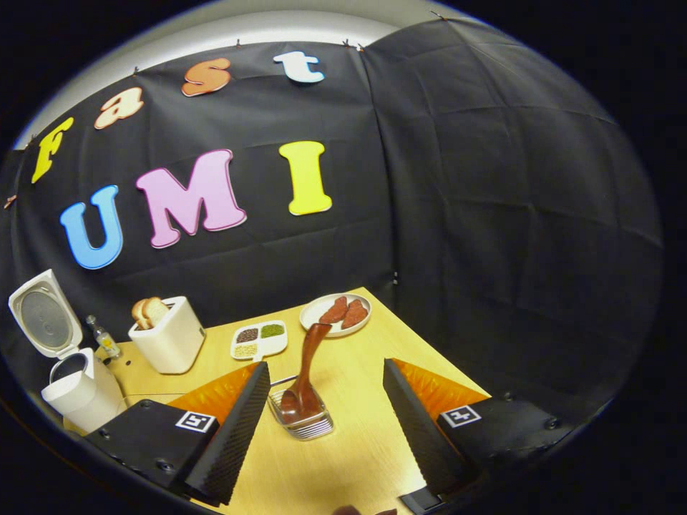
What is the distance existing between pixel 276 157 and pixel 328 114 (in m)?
0.303

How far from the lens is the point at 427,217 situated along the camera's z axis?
0.829m

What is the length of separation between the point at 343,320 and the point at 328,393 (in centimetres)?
24.1

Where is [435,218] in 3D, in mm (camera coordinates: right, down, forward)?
(343, -164, 800)

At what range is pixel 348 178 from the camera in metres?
0.839

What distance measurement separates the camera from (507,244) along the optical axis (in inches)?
23.31

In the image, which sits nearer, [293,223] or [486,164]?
[486,164]

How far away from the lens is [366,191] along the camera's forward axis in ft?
2.894

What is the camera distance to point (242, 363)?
47.0cm

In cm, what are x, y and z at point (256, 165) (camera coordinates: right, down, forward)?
(-28.8, -35.9, 68.9)

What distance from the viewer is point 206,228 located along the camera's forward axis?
2.189 feet

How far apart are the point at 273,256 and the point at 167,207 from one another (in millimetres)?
438

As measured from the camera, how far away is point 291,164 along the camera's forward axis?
0.738 meters

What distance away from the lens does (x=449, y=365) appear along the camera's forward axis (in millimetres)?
372

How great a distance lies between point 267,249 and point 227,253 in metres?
0.143

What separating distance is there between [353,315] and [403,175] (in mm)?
646

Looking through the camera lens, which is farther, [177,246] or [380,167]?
[380,167]

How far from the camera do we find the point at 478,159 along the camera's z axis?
1.940ft

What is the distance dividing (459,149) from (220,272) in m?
0.961

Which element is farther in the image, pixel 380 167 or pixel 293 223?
pixel 380 167

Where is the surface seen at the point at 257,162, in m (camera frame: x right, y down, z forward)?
(-0.283, -0.371, 0.688)
